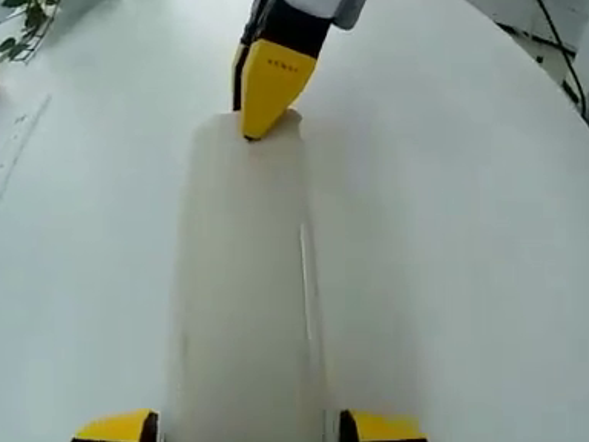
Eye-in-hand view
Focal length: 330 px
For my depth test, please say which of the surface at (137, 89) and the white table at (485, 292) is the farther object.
surface at (137, 89)

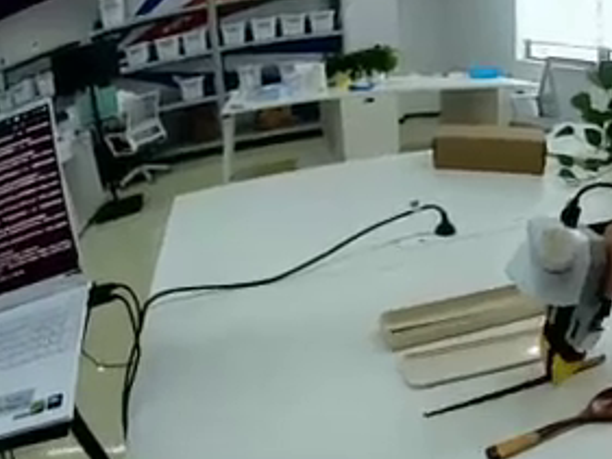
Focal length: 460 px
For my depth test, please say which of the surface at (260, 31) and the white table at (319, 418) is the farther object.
surface at (260, 31)

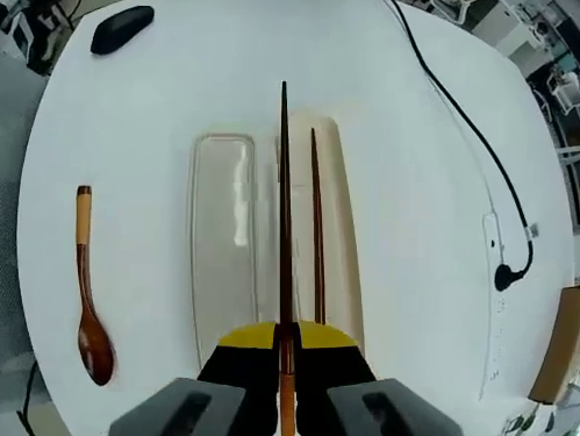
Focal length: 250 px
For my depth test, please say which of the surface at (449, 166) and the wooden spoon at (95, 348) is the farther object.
surface at (449, 166)

